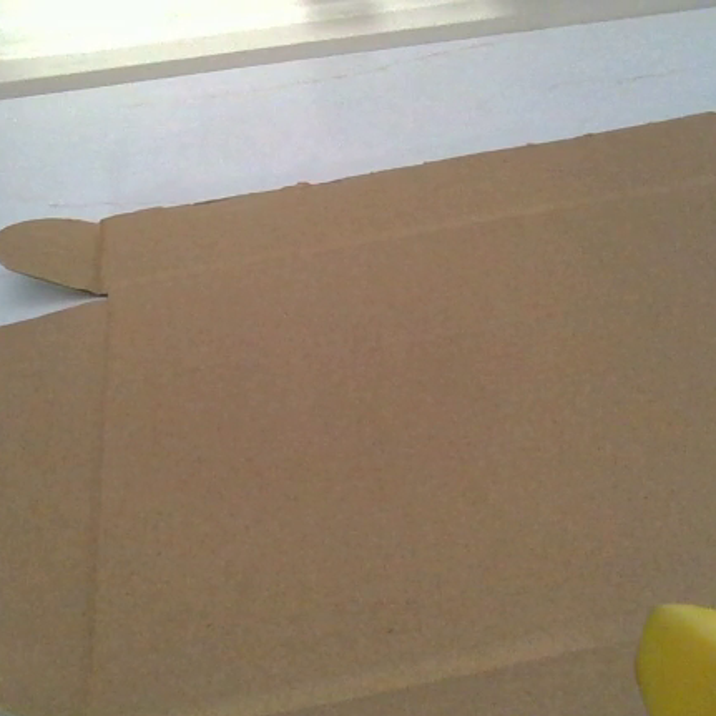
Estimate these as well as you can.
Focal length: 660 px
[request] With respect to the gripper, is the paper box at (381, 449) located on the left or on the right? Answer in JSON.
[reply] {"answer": "right"}
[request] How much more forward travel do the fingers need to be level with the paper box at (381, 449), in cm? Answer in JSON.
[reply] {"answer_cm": 9.7}
